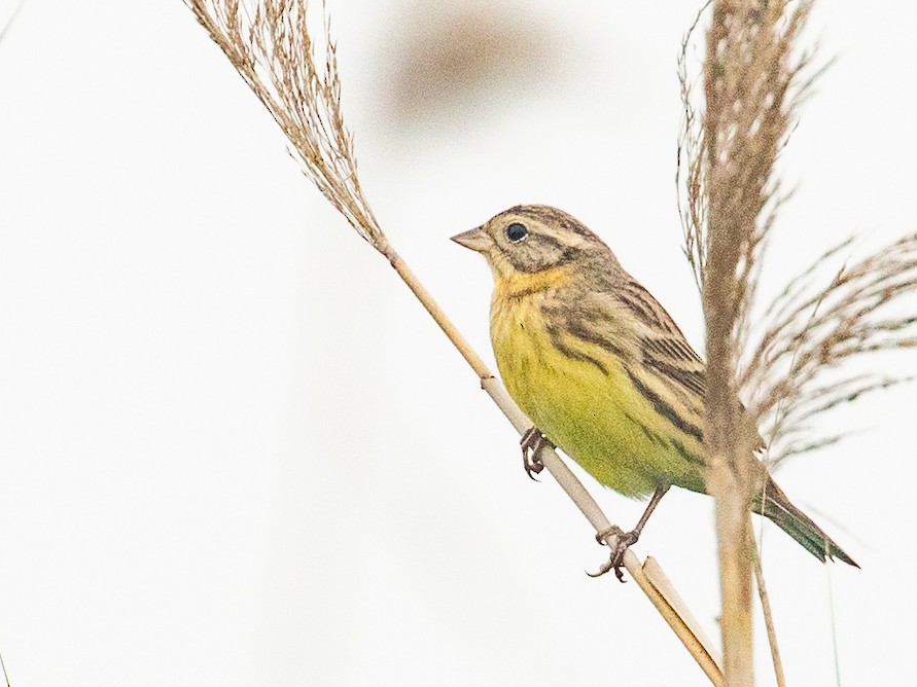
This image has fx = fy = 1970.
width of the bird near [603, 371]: 5.1 cm
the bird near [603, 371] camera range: 50.9 cm
